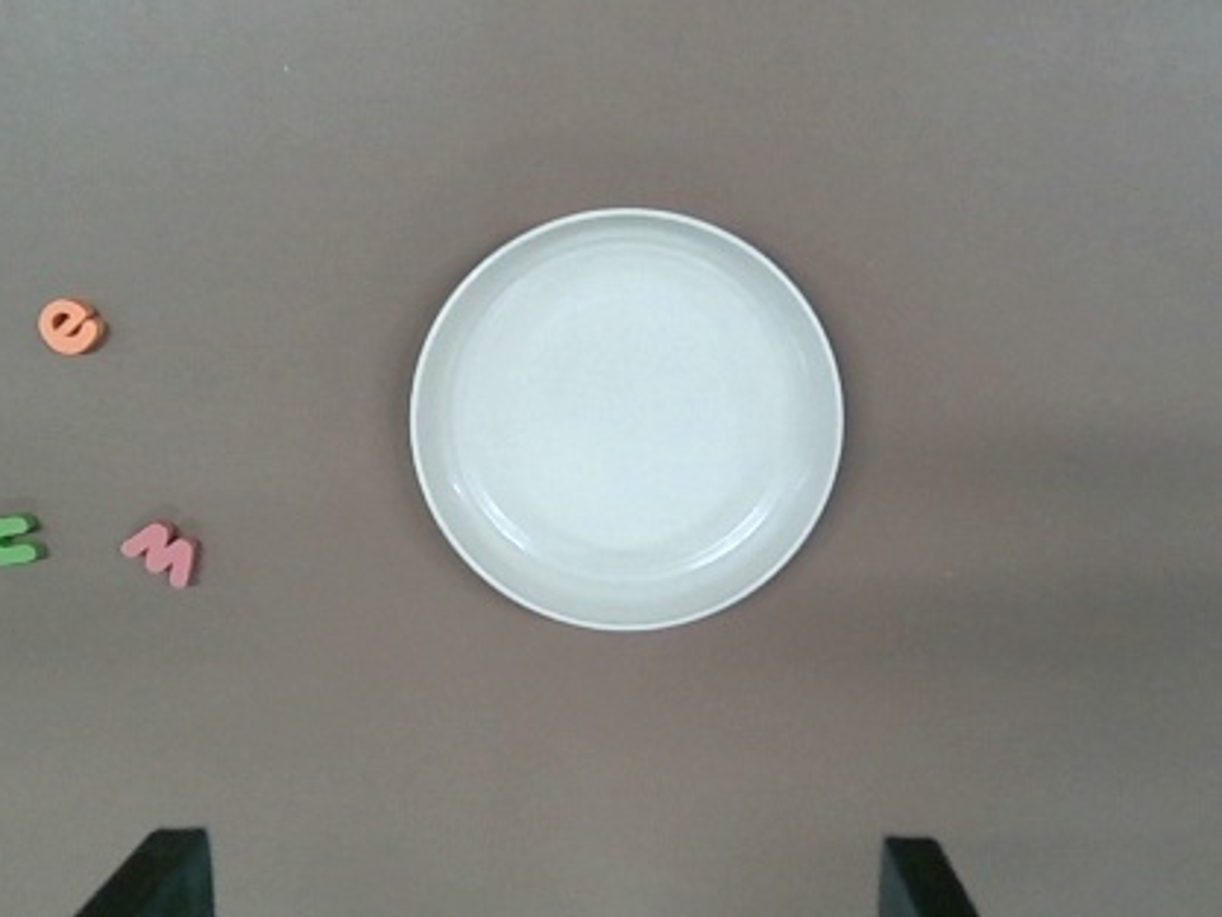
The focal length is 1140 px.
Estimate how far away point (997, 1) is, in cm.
50.1
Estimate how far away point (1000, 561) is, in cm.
56.4
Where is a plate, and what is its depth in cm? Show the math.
Location: (628, 408)
Endpoints: (411, 418), (842, 418)
Apparent span = 842 − 411 = 431 px
True span ≈ 19.8 cm
Depth = focal length × true span ÷ apparent span = 1140 × 19.8 ÷ 431 = 52.4 cm
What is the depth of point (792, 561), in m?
0.56
